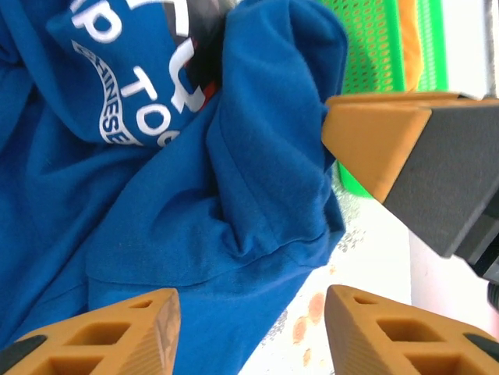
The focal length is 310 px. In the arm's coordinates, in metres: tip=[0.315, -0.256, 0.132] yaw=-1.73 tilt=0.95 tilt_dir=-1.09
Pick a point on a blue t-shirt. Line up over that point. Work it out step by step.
Blue t-shirt: pixel (143, 185)
Where the gripper would land: (179, 282)
Offset right in the image: about -0.009 m
Offset up in the image: about 0.038 m
Image right, in the arm's axes = (cos(yaw), sin(yaw)) = (cos(-1.73), sin(-1.73)) = (-0.159, -0.987)
Image up, in the arm's axes = (-sin(yaw), cos(yaw)) = (0.987, -0.159)
Move = offset right * image right + offset up * image up = -0.009 * (-0.159, -0.987) + 0.038 * (0.987, -0.159) = (0.039, 0.003) m
Target = tip + move = (0.315, -0.256) + (0.039, 0.003) = (0.354, -0.253) m
Distance to move = sqrt(0.039^2 + 0.003^2) = 0.039 m
Lined up already (within 0.02 m)? 0.039 >= 0.02, so no
